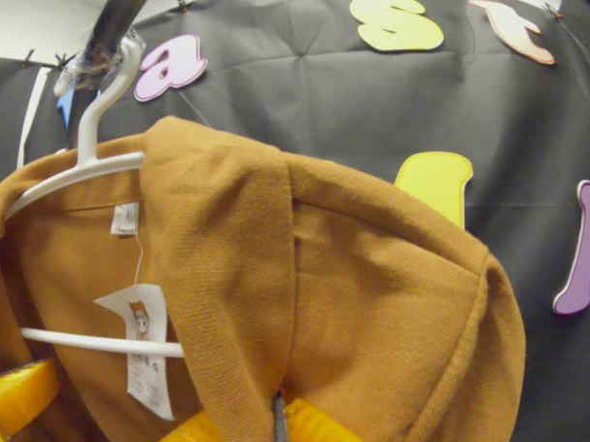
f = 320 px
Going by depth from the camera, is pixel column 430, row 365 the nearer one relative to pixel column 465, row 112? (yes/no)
yes
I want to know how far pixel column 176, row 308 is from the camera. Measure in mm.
90 mm
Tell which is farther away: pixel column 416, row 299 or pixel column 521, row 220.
pixel column 521, row 220
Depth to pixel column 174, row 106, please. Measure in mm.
655 mm
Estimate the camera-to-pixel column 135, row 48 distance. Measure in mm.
125 mm
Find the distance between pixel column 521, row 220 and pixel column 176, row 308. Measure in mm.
566 mm
